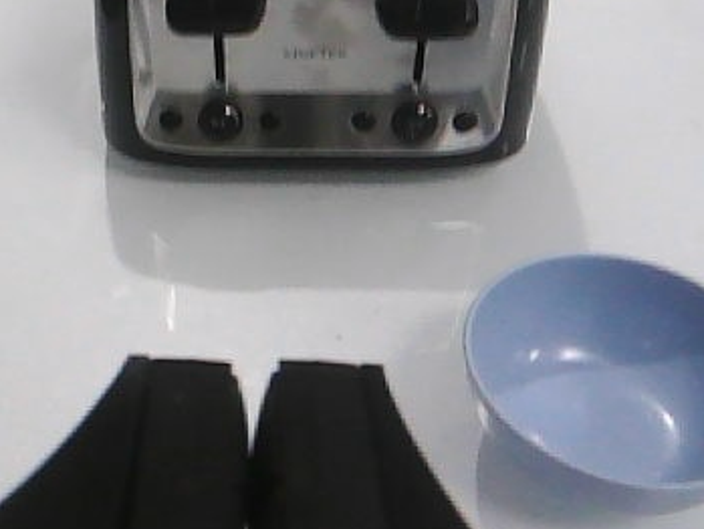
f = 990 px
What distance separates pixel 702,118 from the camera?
686 millimeters
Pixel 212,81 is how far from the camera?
573 millimeters
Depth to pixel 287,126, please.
591 millimeters
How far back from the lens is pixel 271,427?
102 millimeters
